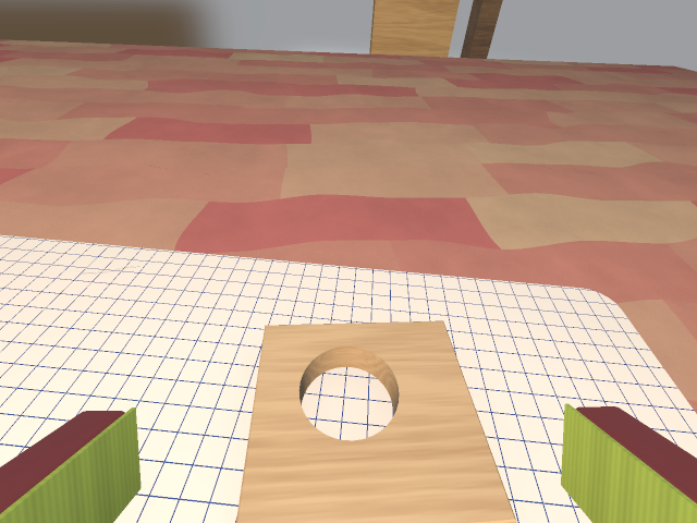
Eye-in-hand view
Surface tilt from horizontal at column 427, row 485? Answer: approximately 0 deg
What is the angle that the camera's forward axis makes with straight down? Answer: approximately 50 deg
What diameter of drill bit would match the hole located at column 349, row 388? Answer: approximately 3.1 centimetres
